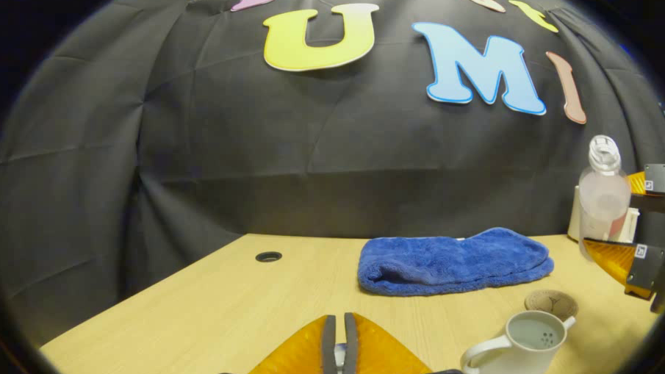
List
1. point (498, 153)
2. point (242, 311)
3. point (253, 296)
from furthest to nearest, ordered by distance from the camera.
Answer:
point (498, 153), point (253, 296), point (242, 311)

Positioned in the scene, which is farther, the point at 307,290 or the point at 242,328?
the point at 307,290

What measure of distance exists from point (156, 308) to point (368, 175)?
53.3cm

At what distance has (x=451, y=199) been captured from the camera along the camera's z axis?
0.526 m

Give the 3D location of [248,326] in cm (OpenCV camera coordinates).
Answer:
(-10.5, 19.0, 22.7)

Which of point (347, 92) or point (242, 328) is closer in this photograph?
point (242, 328)

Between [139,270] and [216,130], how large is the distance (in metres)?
0.602

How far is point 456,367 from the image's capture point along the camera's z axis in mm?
135

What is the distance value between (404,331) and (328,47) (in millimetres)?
705

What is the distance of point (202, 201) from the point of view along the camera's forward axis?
64.6cm

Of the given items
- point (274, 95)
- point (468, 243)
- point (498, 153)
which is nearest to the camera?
point (468, 243)

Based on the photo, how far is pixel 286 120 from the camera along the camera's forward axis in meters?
0.579

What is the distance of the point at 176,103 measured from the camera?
0.590m

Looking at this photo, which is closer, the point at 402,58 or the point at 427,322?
the point at 427,322

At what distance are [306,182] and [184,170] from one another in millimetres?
390

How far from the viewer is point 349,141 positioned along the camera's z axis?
0.565 m

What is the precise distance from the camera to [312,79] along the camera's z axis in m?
0.558

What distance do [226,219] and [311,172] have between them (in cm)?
31.4

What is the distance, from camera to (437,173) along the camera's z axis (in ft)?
1.730

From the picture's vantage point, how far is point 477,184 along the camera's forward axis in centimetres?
50.7

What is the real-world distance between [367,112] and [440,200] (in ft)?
0.996

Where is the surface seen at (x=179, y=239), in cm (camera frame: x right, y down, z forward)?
(-51.0, 18.0, 64.6)

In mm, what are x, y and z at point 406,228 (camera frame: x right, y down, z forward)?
(186, 116, 560)
